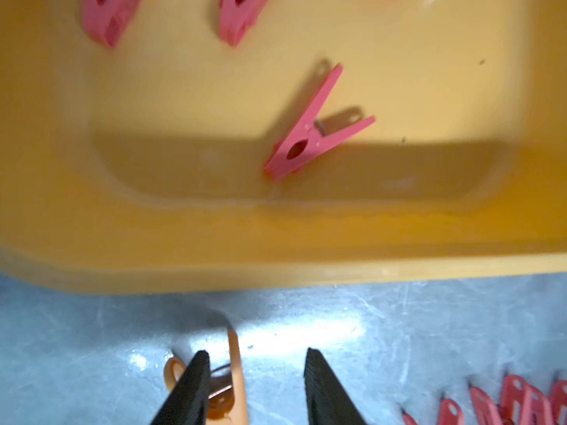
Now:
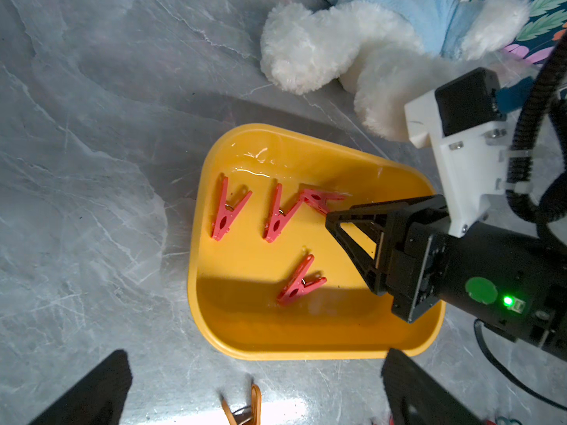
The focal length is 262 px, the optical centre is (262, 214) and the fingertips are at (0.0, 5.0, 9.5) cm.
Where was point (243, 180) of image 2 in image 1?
out of view
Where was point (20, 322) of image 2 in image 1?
out of view
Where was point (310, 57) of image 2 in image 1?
out of view
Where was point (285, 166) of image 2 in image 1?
out of view
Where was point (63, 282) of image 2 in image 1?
out of view
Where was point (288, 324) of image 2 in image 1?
[290, 217]
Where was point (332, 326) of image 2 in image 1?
[388, 217]
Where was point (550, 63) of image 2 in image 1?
out of view
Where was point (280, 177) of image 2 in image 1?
out of view
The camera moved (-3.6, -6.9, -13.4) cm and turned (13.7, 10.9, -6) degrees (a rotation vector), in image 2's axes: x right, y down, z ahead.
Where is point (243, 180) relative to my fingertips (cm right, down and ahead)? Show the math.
Match in image 1: out of view, so can't triangulate
Depth by eye ≈ 25.8 cm
Right of the camera ≈ -1.9 cm
Down from the camera ≈ -3.1 cm
From the fingertips = (right, down, depth) − fingertips = (-1.9, -3.1, 25.8) − (0.0, 5.0, 9.5) = (-1.9, -8.1, 16.3) cm
Is that point where the fingertips would close? no
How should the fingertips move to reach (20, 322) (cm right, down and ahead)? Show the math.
Match in image 1: out of view, so can't triangulate
Depth by eye ≈ 19.1 cm
Right of the camera ≈ -17.6 cm
Down from the camera ≈ 7.4 cm
From the fingertips = (right, down, depth) − fingertips = (-17.6, 7.4, 19.1) − (0.0, 5.0, 9.5) = (-17.6, 2.4, 9.6) cm
Is that point where the fingertips would close? no
